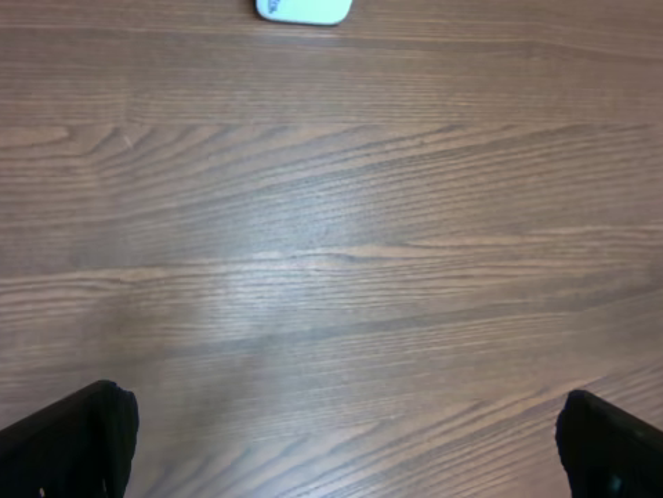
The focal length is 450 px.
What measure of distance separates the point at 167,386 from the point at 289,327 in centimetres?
11.1

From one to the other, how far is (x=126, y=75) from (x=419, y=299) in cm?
33.7

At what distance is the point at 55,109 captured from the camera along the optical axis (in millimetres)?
380

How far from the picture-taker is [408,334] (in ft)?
1.408

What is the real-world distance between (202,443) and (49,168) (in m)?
0.260

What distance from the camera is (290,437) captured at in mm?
391

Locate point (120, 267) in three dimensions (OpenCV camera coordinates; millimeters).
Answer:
(-175, 16, 376)

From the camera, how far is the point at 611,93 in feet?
1.752

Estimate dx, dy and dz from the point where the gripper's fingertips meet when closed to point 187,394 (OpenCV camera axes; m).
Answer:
(-0.122, 0.088, 0.280)

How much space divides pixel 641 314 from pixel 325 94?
1.413ft

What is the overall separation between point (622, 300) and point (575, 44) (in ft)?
1.014

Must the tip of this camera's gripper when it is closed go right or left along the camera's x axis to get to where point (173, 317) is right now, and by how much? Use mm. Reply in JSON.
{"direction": "left", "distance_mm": 135}

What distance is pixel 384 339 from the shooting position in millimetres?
423

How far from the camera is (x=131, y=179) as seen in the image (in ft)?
1.272

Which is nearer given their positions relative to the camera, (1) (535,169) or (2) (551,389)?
(2) (551,389)

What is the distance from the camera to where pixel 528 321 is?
1.519ft

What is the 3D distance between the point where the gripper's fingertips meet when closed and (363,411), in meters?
0.335

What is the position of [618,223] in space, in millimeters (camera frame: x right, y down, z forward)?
(333, -29, 510)

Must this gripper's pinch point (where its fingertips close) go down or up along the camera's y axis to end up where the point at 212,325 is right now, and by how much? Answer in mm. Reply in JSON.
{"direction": "down", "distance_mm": 32}

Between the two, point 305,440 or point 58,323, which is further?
point 305,440

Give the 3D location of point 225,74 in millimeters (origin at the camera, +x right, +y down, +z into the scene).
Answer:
(-98, -163, 420)

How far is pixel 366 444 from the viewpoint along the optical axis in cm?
40.5

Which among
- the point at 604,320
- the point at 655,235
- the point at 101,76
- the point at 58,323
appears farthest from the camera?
the point at 655,235

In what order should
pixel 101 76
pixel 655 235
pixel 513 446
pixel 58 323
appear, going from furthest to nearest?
pixel 655 235 > pixel 513 446 > pixel 101 76 > pixel 58 323

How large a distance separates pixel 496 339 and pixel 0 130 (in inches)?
19.00

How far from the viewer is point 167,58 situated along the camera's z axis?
409mm
